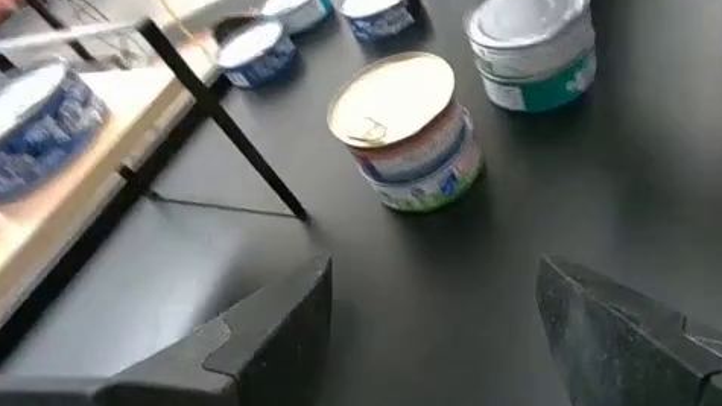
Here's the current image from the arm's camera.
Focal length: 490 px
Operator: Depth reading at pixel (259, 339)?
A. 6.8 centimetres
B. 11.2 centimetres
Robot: A
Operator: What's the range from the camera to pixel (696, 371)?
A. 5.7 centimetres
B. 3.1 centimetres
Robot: A
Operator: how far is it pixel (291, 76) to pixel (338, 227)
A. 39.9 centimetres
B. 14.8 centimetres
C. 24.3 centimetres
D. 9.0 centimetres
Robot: C
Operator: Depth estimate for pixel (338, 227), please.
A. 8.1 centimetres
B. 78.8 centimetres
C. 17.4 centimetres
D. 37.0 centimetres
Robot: D
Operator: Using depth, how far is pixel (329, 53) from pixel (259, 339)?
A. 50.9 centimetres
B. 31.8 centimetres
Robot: A
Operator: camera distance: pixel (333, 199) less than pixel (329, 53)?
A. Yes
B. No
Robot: A
